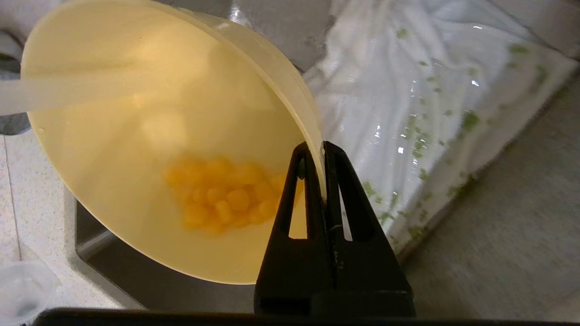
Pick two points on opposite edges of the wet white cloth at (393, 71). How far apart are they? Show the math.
Actual span ≈ 23.6 cm
Edge pixels: (336, 20), (490, 160)
Span in pixels = sqrt((490 - 336)^2 + (160 - 20)^2) = 208 px
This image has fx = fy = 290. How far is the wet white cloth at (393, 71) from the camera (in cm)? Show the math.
Depth = focal length * actual span / span in pixels = 290 * 23.6 / 208 = 32.9 cm
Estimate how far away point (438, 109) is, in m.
0.329
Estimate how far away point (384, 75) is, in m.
0.336
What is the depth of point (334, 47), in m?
0.342
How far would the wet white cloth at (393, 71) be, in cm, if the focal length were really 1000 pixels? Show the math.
Depth = focal length * actual span / span in pixels = 1000 * 23.6 / 208 = 113.5 cm
